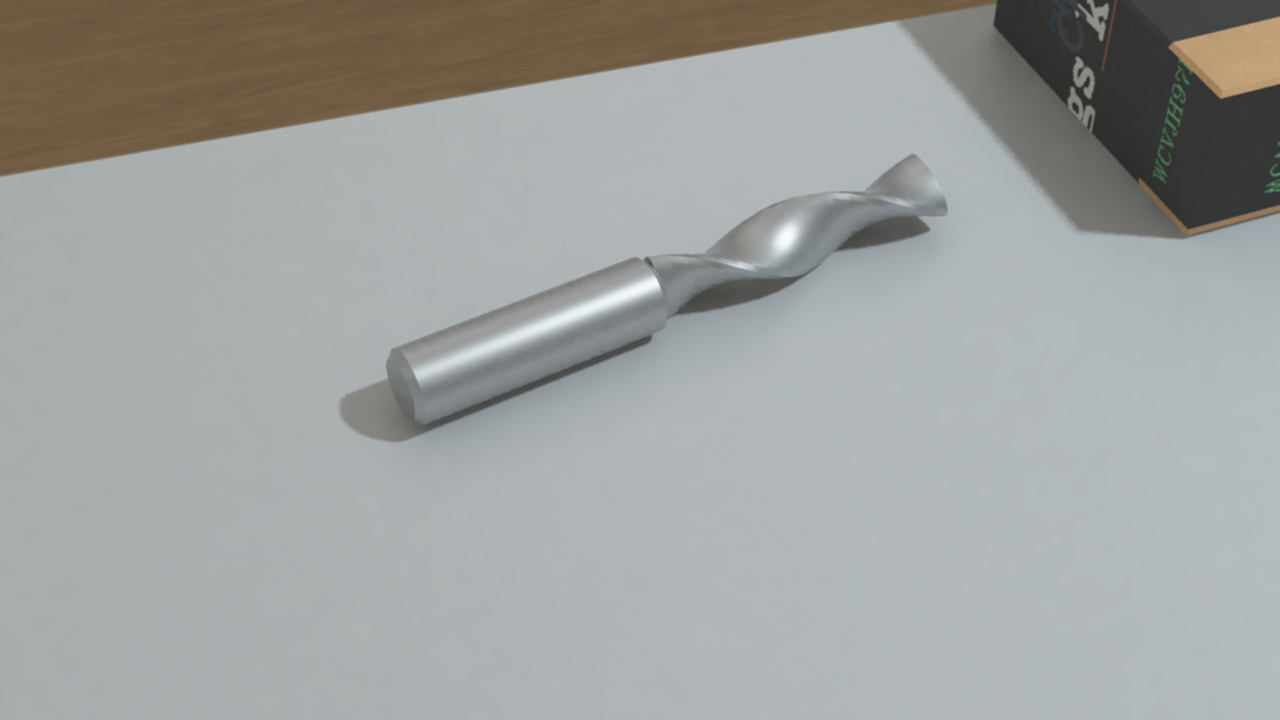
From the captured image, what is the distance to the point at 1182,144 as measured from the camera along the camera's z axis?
33.1 centimetres

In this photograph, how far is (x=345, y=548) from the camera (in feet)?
0.941

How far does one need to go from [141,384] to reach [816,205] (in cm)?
11.3

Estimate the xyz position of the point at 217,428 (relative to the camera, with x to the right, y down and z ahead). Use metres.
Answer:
(-0.065, 0.011, 0.305)

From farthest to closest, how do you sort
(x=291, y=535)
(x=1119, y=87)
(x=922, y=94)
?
(x=922, y=94)
(x=1119, y=87)
(x=291, y=535)

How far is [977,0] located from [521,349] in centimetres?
173.0

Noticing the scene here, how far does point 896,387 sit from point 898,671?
5.6 centimetres

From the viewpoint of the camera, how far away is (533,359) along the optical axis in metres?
0.304

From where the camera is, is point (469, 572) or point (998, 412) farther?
point (998, 412)

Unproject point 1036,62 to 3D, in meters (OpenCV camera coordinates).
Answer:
(0.075, -0.056, 0.371)

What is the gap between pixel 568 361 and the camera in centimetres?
30.8

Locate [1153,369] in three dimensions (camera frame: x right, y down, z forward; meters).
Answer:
(0.082, 0.002, 0.314)

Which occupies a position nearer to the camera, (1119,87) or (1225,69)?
(1225,69)

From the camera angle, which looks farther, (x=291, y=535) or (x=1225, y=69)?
(x=1225, y=69)

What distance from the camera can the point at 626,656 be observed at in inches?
10.73

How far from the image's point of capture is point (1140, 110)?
34.1 centimetres

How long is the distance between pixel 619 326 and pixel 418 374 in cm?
3.4

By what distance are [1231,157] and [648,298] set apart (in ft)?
0.333

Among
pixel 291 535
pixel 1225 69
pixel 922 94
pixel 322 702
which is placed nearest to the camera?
pixel 322 702

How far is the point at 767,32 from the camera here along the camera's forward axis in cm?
191.8

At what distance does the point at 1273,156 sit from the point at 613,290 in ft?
0.379

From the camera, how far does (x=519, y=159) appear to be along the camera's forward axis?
35.4 centimetres

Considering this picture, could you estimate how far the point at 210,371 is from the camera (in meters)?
0.314
